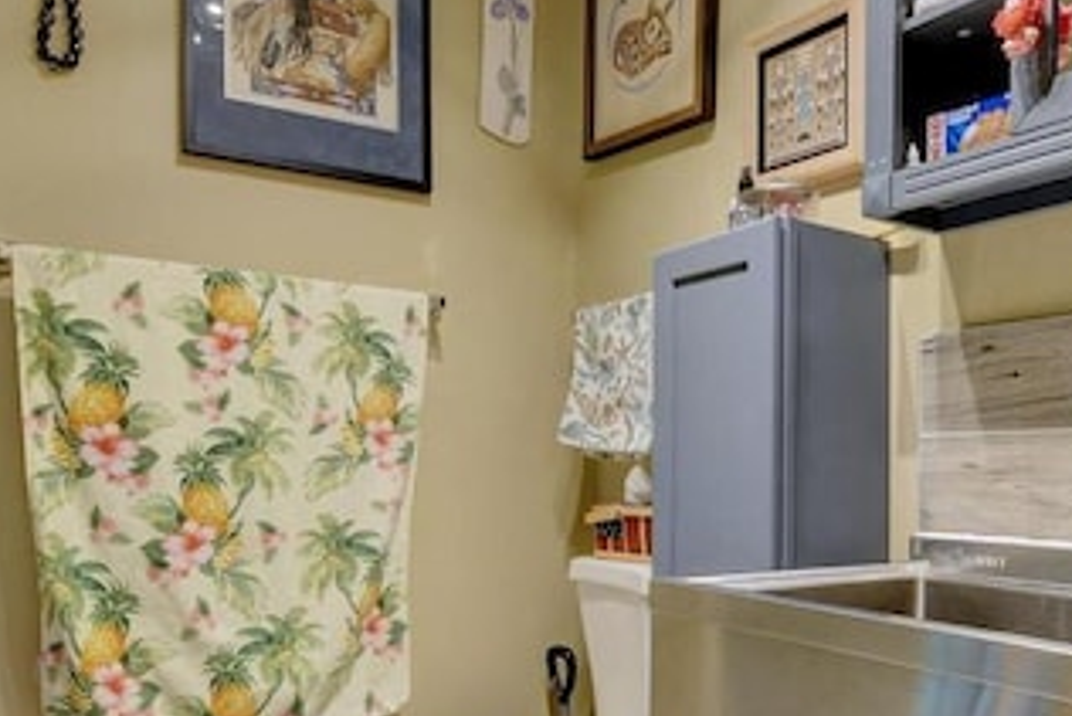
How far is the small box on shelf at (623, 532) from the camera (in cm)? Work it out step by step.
Endpoints: (586, 532), (652, 532)
Physical span ≈ 13.5 cm
Apparent span = 652 - 586 = 66 px
Focal length ≈ 940 px
Depth = focal length × physical span / apparent span = 940 × 13.5 / 66 = 192.3 cm
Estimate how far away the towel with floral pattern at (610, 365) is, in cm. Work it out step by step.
Endpoints: (613, 299), (611, 456)
Physical span ≈ 33.6 cm
Apparent span = √((613 - 611)² + (456 - 299)²) = 157 px
Depth = focal length × physical span / apparent span = 940 × 33.6 / 157 = 201.2 cm
